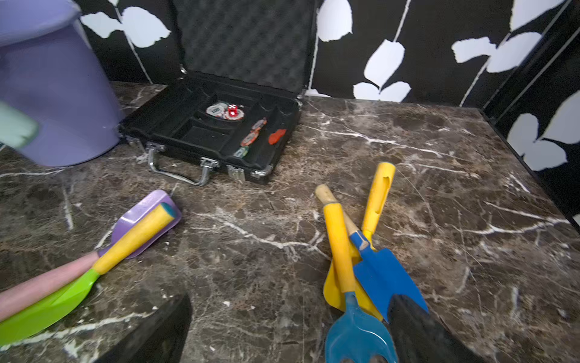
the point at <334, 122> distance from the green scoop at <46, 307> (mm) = 502
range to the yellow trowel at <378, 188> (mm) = 292
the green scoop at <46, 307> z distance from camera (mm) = 218
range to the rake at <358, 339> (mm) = 208
